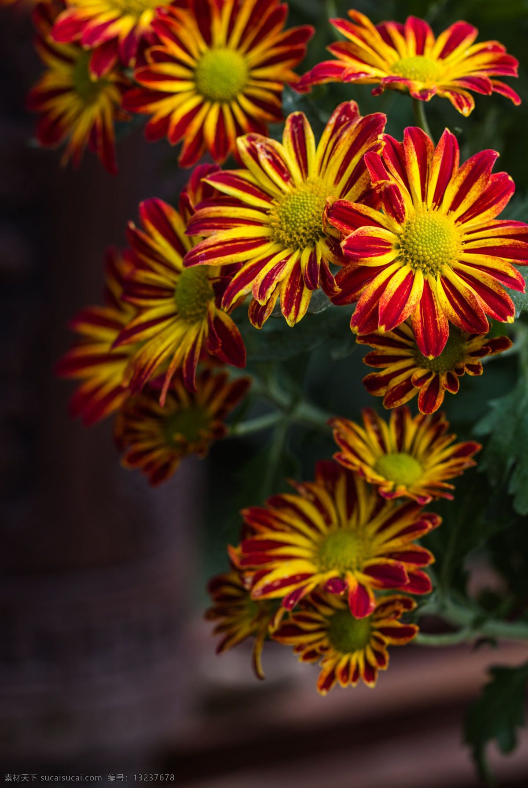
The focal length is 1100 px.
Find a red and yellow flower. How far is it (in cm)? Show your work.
Position in the image: (173, 304)
Edge pixels: (154, 200), (189, 389)
Size in the image = √((189 − 154)² + (389 − 200)²) = 192 px
Physical size ≈ 5.0 cm
Depth = focal length × physical size ÷ size in the image = 1100 × 5.0 ÷ 192 = 28.6 cm
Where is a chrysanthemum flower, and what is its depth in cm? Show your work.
Position in the image: (416, 60)
Edge pixels: (328, 48), (515, 70)
Size in the image = √((515 − 328)² + (70 − 48)²) = 188 px
Physical size ≈ 4.8 cm
Depth = focal length × physical size ÷ size in the image = 1100 × 4.8 ÷ 188 = 28.1 cm
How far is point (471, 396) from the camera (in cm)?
35.9
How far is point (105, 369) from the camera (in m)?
0.347
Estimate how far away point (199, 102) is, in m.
0.307
